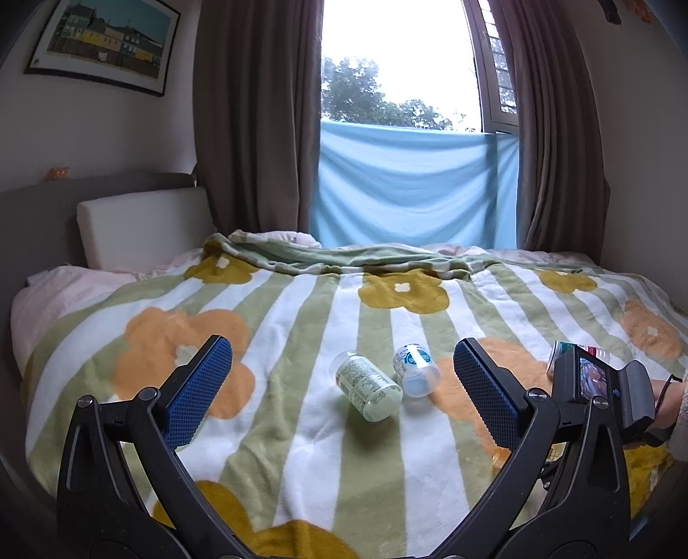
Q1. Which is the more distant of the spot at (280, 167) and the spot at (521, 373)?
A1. the spot at (280, 167)

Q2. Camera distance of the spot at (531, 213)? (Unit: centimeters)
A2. 110.1 cm

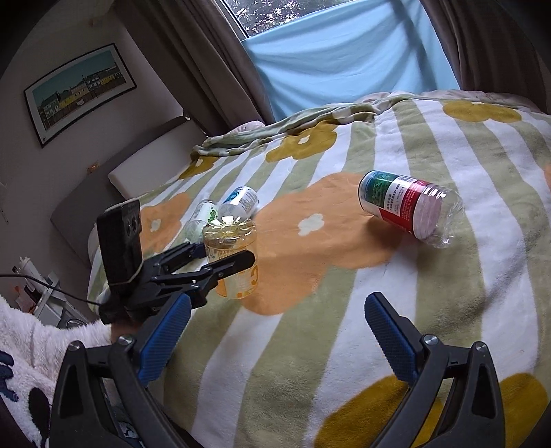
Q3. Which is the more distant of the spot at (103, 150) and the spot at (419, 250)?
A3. the spot at (103, 150)

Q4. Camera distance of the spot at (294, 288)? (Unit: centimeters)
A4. 24.3 cm

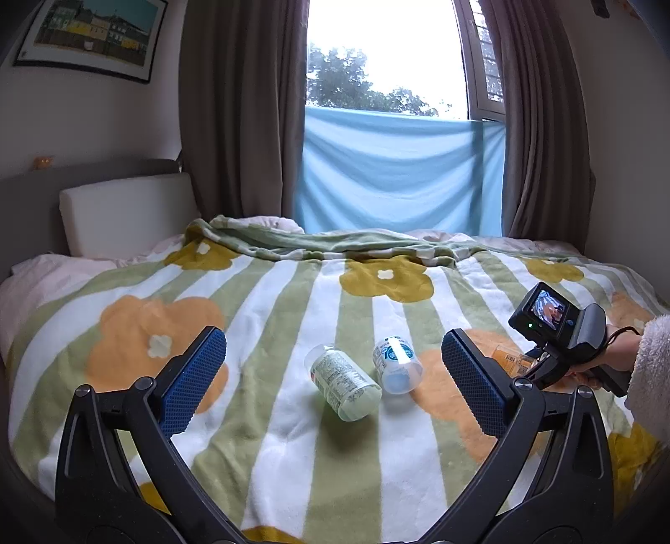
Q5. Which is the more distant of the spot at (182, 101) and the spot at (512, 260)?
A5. the spot at (182, 101)

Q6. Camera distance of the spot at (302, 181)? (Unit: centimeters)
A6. 123.8 cm

